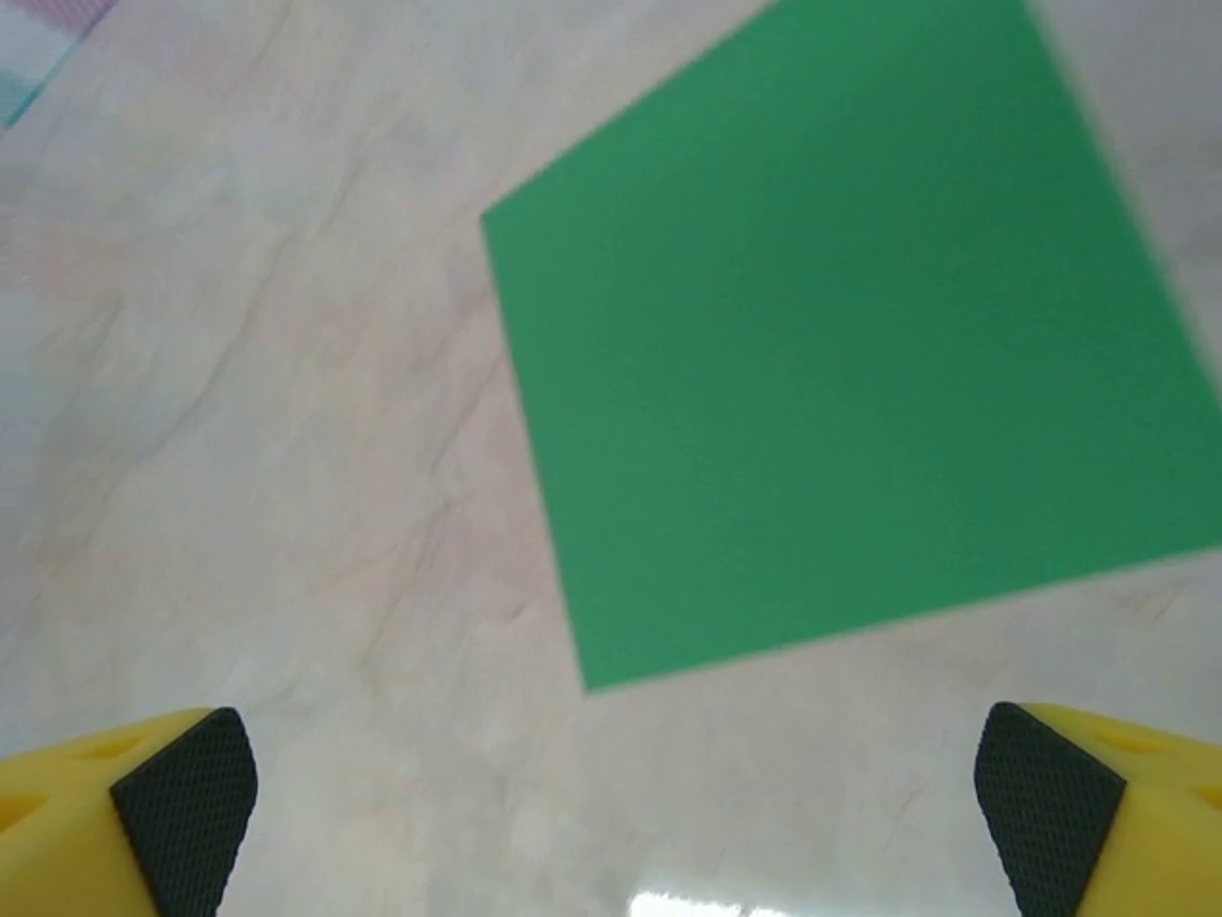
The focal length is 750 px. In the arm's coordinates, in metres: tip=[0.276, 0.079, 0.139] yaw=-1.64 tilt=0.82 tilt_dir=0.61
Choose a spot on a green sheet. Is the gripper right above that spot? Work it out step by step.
Green sheet: at (860, 371)
Going straight down, the gripper lands at: (891, 648)
Error right in the picture ≈ -0.002 m
Error up in the picture ≈ 0.076 m
Picture right, in the arm's axes = (cos(yaw), sin(yaw)) = (cos(-1.64), sin(-1.64)) = (-0.069, -0.998)
Picture up, in the arm's axes = (-sin(yaw), cos(yaw)) = (0.998, -0.069)
Move = error right × picture right + error up × picture up = -0.002 × (-0.069, -0.998) + 0.076 × (0.998, -0.069) = (0.076, -0.003) m
Target = tip + move = (0.276, 0.079) + (0.076, -0.003) = (0.352, 0.076) m
Distance to move = √(0.076² + (-0.003)²) = 0.076 m
Lined up (within 0.02 m)? 0.076 ≥ 0.02, so no
